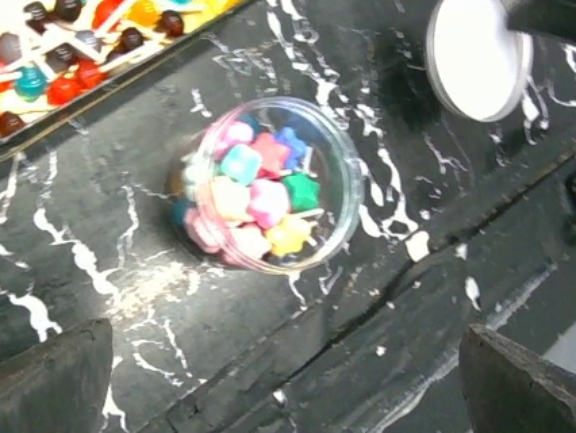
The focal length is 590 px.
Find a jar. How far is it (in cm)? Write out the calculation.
Location: (265, 177)
Edges: (168, 186), (363, 186)
Apparent size = 363 - 168 = 195 px
Physical size ≈ 9.8 cm
Depth = focal length * physical size / apparent size = 590 * 9.8 / 195 = 29.7 cm
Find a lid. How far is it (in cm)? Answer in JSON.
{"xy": [480, 56], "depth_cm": 36.5}
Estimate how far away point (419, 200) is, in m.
0.393
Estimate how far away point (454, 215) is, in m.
0.414
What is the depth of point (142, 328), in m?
0.302
